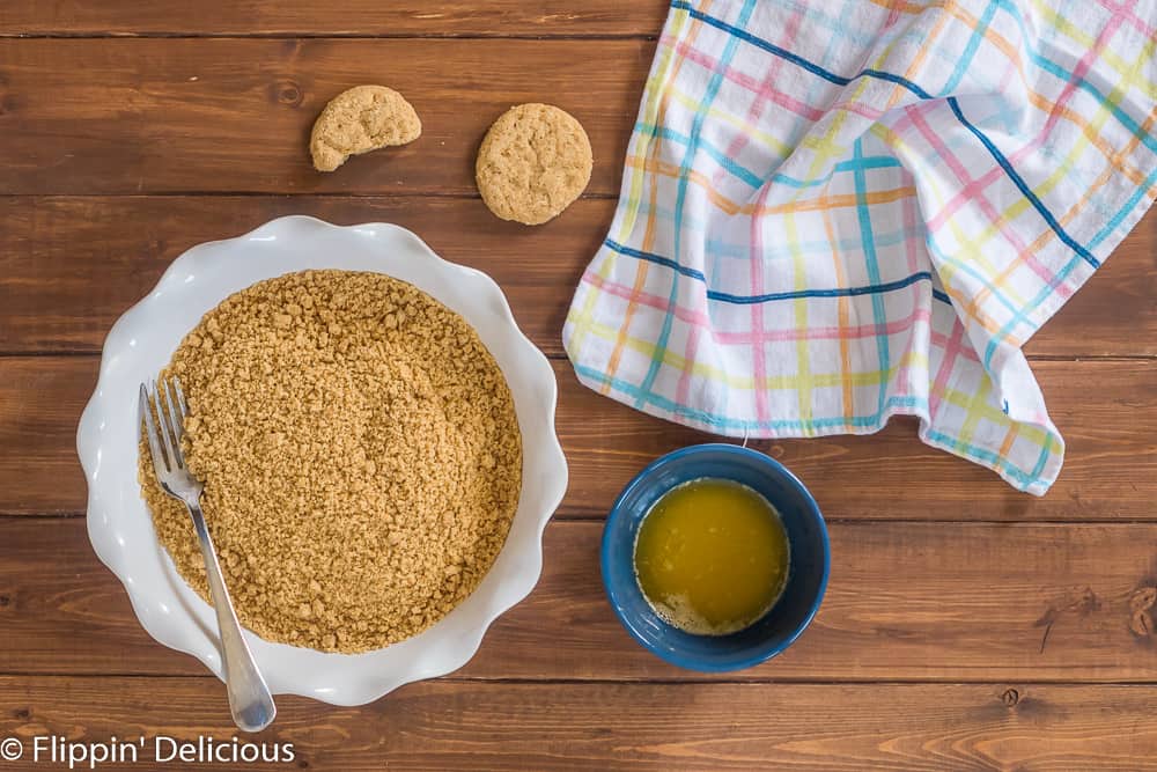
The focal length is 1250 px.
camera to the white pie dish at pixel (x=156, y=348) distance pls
roughly 0.682 meters
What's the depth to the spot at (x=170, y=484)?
roughly 0.674 meters
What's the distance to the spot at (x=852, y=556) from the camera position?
roughly 0.734 meters
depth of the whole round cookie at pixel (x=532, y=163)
roughly 0.707 meters
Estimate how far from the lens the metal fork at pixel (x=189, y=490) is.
roughly 0.674 meters
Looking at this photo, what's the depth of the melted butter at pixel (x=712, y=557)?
roughly 0.703 meters
